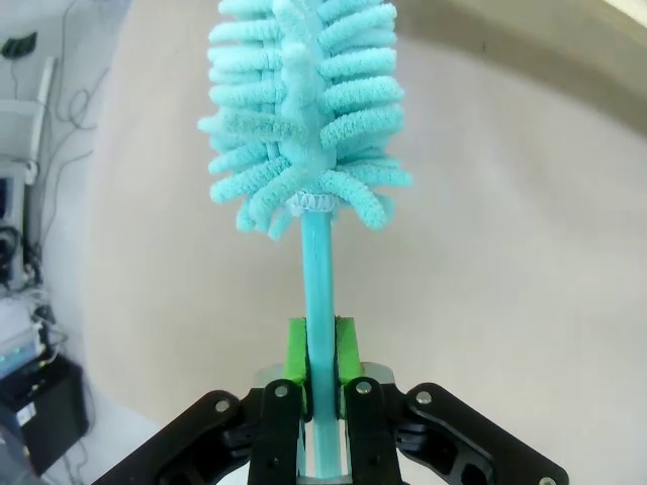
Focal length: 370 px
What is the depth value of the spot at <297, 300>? 30.0 cm
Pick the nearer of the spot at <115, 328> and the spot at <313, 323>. the spot at <313, 323>
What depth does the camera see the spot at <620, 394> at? 26.6 cm
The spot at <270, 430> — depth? 8.9 cm
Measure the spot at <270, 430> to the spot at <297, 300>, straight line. 21.1 cm
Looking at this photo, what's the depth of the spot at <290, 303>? 30.2 cm
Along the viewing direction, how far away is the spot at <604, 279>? 25.2 cm
